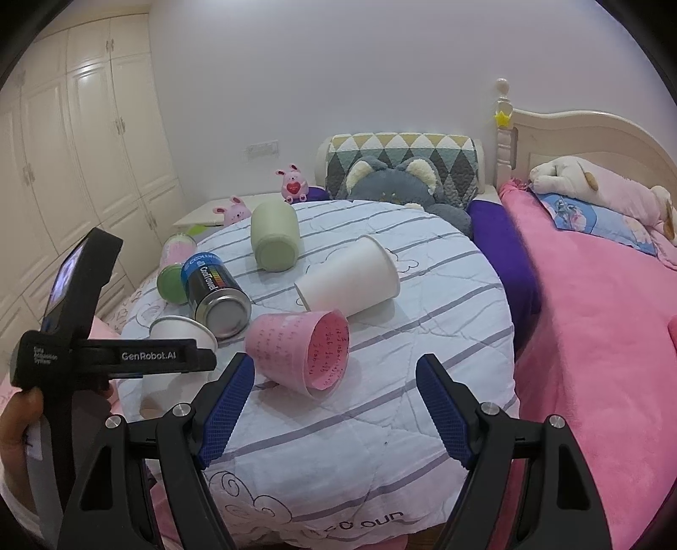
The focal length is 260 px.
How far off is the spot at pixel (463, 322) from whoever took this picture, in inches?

9 inches, roughly.

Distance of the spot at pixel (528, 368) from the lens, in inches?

Its depth is about 18 inches.

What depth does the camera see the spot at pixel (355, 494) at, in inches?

5 inches.

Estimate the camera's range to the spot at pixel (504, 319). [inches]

About 9 inches from the camera.

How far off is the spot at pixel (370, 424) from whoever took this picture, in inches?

Estimated at 7 inches.

